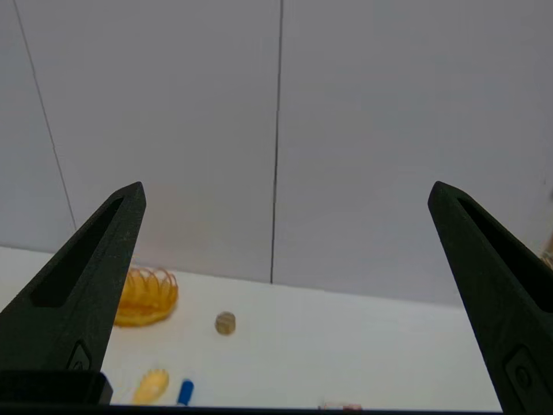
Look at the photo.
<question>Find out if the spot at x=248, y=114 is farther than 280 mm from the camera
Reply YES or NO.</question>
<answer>YES</answer>
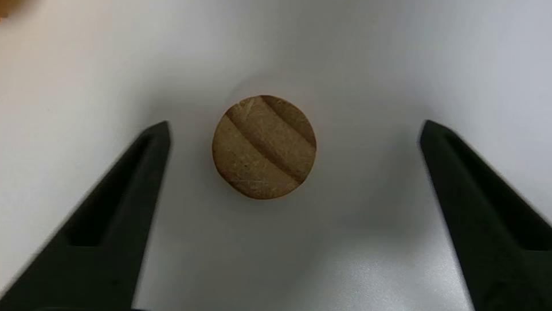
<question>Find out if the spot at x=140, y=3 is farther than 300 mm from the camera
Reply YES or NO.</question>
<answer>NO</answer>
